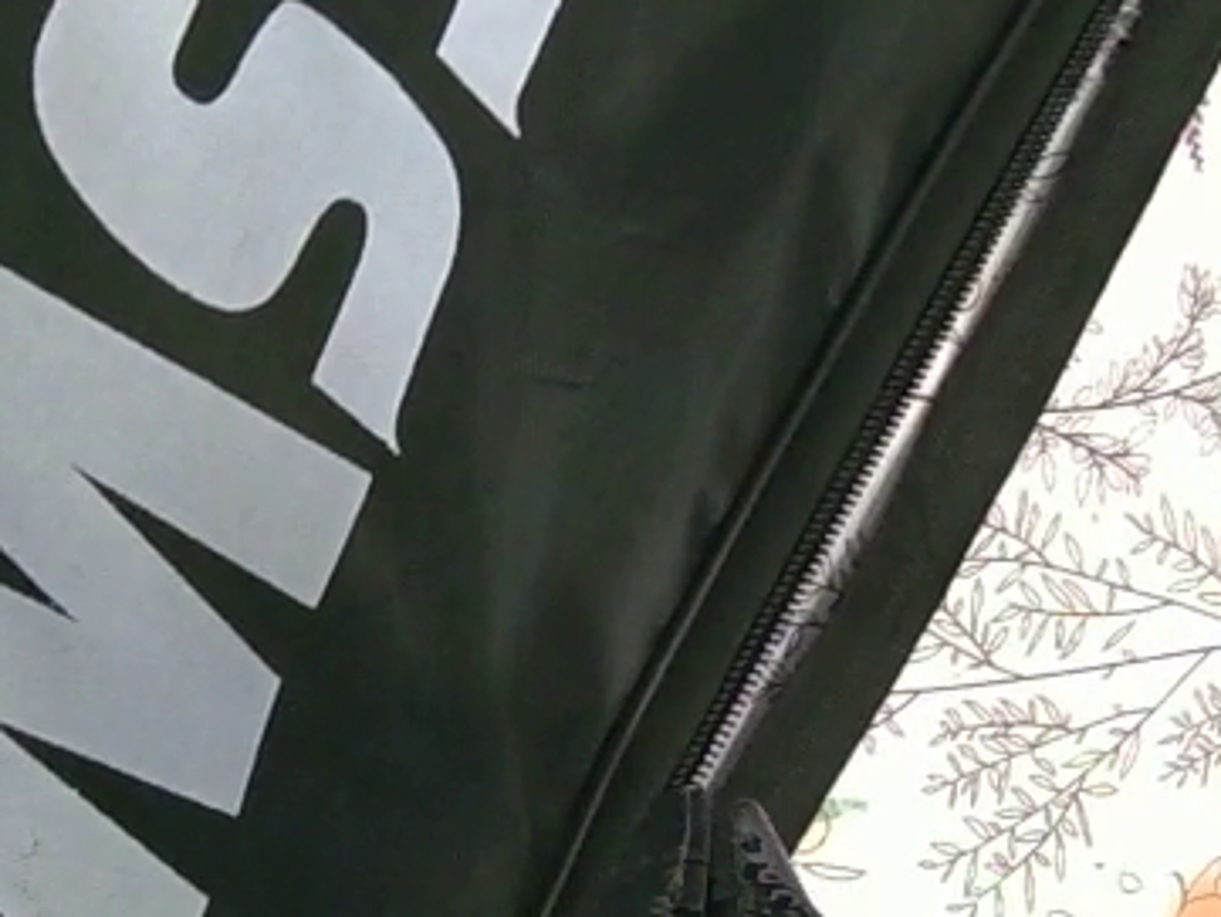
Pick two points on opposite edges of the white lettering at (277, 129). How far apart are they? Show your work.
Physical span ≈ 3.4 cm
Endpoints: (145, 262), (358, 49)
Span in the image = √((358 − 145)² + (262 − 49)²) = 301 px
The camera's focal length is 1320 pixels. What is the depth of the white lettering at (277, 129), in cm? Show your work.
Distance = focal length × physical span / span in the image = 1320 × 3.4 / 301 = 14.9 cm
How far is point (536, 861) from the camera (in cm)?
17.0
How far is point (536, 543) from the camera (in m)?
0.165
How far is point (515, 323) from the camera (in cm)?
15.9
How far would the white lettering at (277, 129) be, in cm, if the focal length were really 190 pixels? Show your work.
Distance = focal length × physical span / span in the image = 190 × 3.4 / 301 = 2.1 cm
